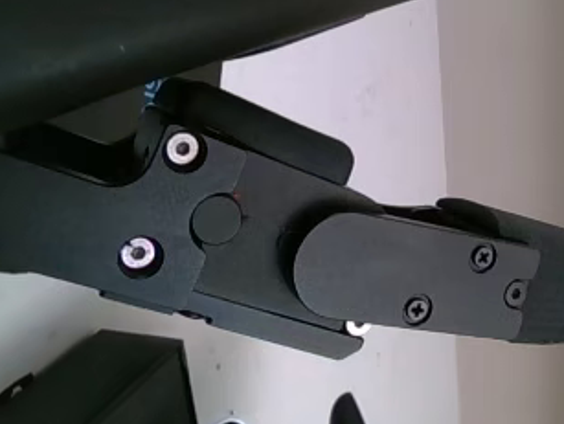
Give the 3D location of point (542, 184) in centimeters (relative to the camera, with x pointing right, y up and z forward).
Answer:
(21.2, 2.2, 56.6)

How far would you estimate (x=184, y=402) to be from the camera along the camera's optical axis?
26.5cm

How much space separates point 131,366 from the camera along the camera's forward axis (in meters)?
0.250

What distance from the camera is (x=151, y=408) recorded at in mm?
249

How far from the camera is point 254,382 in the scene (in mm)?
383

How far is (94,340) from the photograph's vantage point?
265mm

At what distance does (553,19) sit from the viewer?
19.94 inches

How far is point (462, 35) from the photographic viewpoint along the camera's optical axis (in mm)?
551

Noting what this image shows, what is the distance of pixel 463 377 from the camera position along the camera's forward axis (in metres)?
0.694

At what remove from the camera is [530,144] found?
558 millimetres

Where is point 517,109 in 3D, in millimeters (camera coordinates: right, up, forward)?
(187, 81, 551)

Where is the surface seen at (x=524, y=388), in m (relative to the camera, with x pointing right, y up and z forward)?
(0.225, -0.164, 0.663)
